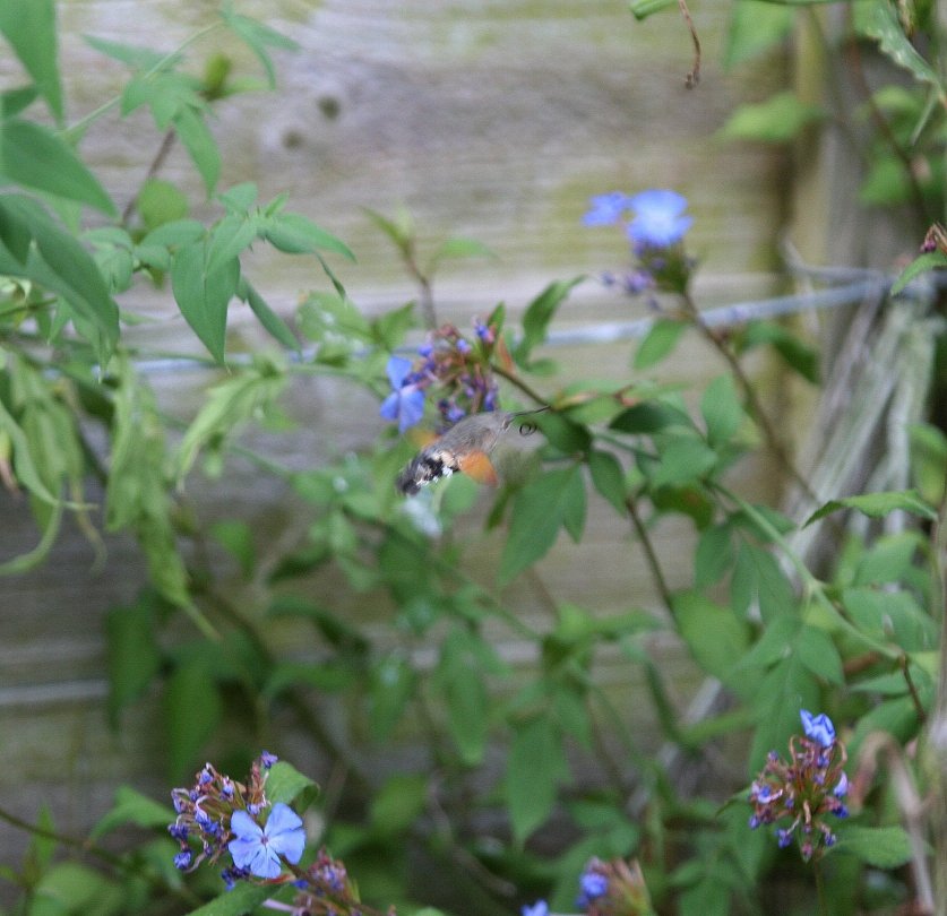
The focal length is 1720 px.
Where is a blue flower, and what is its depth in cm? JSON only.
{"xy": [402, 396], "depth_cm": 52.6}
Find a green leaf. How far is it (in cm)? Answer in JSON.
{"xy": [877, 506], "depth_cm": 49.3}
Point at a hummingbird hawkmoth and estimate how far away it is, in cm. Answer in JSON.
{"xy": [459, 451], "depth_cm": 49.4}
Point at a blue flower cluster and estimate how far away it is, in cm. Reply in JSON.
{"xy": [257, 841], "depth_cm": 43.9}
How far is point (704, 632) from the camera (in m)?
0.618
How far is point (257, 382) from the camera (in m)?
0.571
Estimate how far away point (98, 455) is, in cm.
70.0
